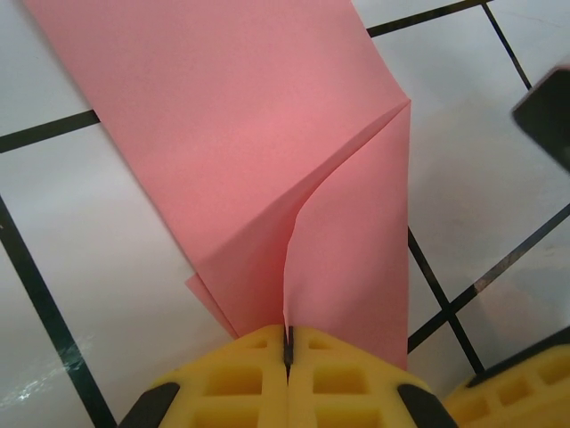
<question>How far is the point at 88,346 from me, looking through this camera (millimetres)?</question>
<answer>81 millimetres</answer>
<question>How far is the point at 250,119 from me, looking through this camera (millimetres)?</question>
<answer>107 millimetres</answer>
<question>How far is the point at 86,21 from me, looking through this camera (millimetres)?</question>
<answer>96 millimetres</answer>
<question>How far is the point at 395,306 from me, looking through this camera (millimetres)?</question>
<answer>109 millimetres</answer>
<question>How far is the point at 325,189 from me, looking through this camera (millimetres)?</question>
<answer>109 millimetres</answer>
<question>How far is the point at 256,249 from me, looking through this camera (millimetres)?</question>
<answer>99 millimetres</answer>
